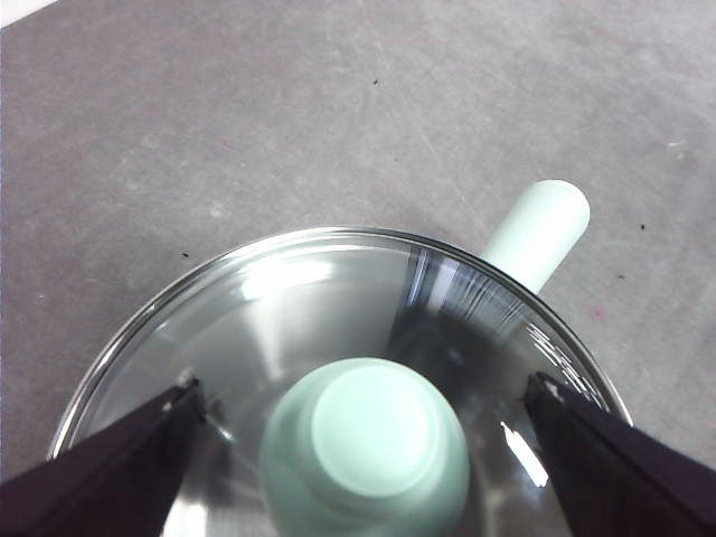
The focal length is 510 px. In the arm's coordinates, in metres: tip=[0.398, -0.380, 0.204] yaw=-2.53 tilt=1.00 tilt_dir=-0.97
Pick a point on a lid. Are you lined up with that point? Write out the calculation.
Lid: pixel (289, 304)
Spot straight below the gripper: (370, 391)
Error right in the image: about -0.026 m
Error up in the image: about 0.041 m
Image right, in the arm's axes = (cos(yaw), sin(yaw)) = (cos(-2.53), sin(-2.53)) = (-0.819, -0.574)
Image up, in the arm's axes = (-sin(yaw), cos(yaw)) = (0.574, -0.819)
Move = error right * image right + error up * image up = -0.026 * (-0.819, -0.574) + 0.041 * (0.574, -0.819) = (0.045, -0.019) m
Target = tip + move = (0.398, -0.380) + (0.045, -0.019) = (0.443, -0.399) m
Length of the move = sqrt(0.045^2 + (-0.019)^2) = 0.049 m
Lined up (within 0.02 m)? 0.049 >= 0.02, so no
